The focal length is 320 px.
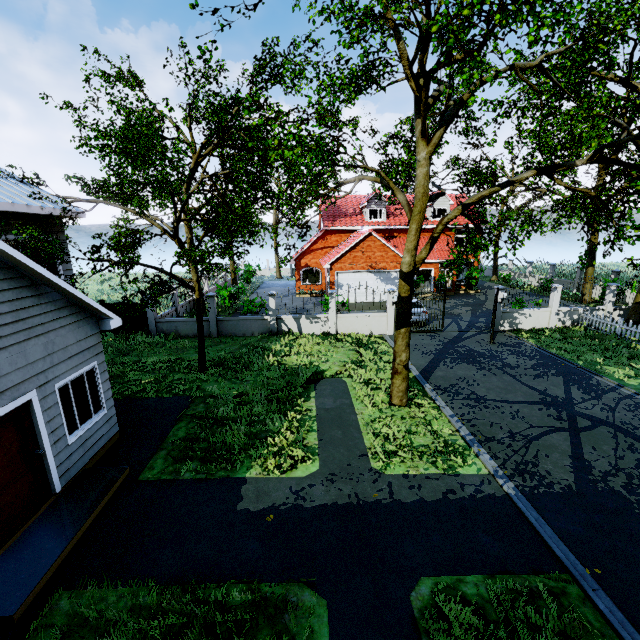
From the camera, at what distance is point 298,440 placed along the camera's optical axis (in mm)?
8609

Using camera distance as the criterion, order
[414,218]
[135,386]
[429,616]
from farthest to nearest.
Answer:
[135,386] > [414,218] > [429,616]

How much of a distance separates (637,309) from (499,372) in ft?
37.4

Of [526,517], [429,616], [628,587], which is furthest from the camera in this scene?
[526,517]

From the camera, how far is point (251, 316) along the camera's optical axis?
58.4 feet

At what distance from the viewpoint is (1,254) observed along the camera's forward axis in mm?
5293

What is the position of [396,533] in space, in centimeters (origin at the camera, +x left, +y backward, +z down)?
(-141, -588, 392)

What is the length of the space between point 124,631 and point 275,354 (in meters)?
10.2

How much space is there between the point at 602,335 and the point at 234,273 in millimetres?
28693

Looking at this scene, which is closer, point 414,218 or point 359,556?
point 359,556

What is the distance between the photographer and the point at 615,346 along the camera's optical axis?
48.2ft

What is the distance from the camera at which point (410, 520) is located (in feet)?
20.2

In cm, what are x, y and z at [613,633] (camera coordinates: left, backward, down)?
(-411, -448, 439)

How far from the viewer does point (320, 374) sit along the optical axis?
506 inches

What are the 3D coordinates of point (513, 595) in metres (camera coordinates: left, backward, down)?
(-2.91, -4.81, 4.14)

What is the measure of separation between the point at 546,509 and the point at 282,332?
13734 millimetres

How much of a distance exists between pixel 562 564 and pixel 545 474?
2.38 m

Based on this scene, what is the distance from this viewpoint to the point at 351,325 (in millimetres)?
18141

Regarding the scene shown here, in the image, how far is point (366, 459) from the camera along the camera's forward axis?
25.8 feet

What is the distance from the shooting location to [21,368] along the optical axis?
576 cm

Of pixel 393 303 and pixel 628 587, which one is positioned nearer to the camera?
pixel 628 587

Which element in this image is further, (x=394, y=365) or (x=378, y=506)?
(x=394, y=365)

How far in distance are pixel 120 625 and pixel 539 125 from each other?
53.4ft
